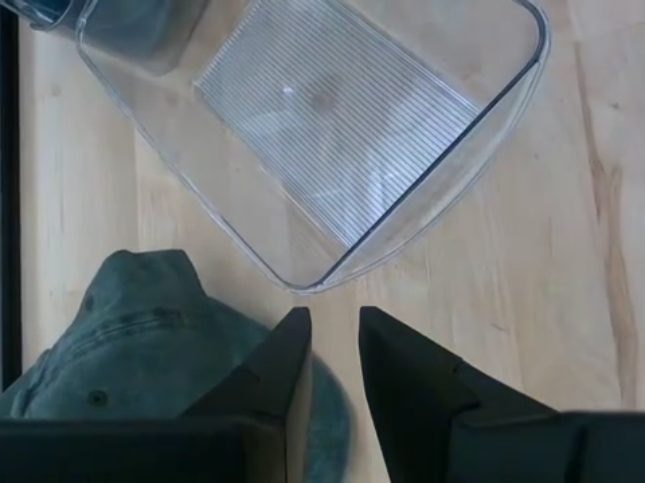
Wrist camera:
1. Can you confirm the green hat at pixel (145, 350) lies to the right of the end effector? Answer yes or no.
no
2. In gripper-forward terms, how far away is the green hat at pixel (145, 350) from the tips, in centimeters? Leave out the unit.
10.5
